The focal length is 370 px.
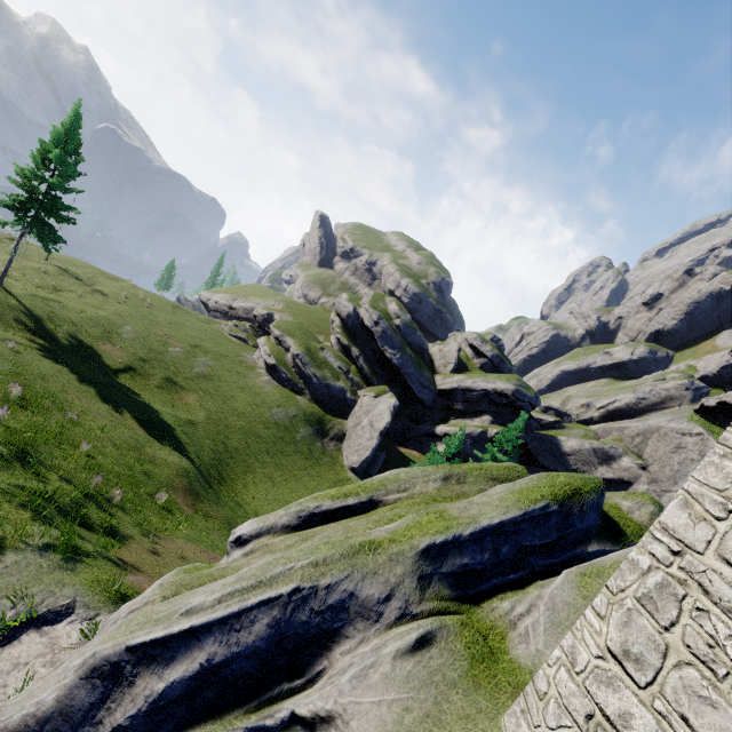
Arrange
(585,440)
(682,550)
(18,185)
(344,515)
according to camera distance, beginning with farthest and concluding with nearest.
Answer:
(585,440)
(18,185)
(344,515)
(682,550)

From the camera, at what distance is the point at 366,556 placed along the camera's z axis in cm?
600

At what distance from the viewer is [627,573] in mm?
3951

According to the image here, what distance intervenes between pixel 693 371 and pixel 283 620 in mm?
74940

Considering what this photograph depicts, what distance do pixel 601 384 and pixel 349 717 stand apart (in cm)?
7663

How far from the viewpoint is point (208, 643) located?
5.54 metres

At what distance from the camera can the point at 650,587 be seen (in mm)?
3666

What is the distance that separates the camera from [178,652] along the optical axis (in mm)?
5527

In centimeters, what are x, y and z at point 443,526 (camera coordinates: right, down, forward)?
(133, 276, 630)

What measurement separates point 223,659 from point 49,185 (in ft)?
118

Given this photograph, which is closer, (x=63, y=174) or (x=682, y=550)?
(x=682, y=550)

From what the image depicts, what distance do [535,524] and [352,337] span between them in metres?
43.3

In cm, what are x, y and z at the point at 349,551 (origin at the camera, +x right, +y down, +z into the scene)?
(-27, 307, 605)

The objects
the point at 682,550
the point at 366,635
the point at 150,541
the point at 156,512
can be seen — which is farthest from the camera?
the point at 156,512

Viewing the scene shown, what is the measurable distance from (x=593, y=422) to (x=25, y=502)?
194ft

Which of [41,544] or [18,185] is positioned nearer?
[41,544]

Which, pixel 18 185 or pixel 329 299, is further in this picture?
pixel 329 299

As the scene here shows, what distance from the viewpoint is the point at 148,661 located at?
18.1 ft

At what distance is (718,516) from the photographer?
3.44 m

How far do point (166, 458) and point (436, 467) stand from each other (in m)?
20.9

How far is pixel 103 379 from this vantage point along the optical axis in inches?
1076

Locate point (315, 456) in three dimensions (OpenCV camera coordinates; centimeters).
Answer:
(-521, 931, 3747)

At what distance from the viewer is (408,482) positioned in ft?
27.1
